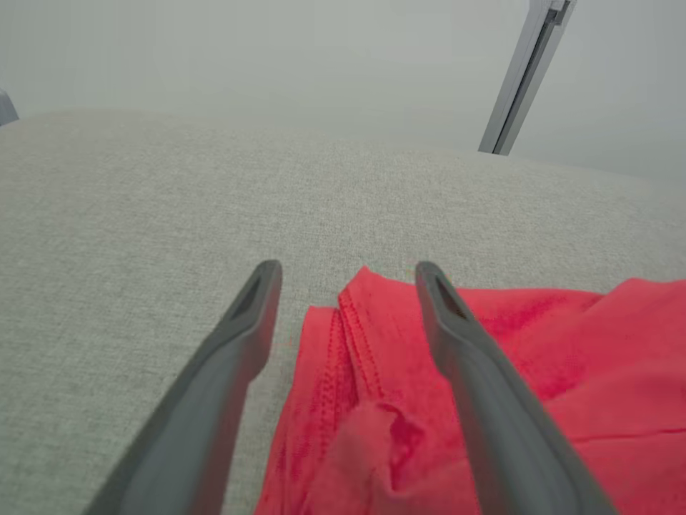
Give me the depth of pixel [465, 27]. Approx. 530 mm
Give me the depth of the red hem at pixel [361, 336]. Approx. 153 mm
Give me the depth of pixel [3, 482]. Approx. 121 mm
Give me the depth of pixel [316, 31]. Approx. 560 mm
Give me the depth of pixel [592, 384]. Approx. 141 mm
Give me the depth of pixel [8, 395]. Approx. 141 mm
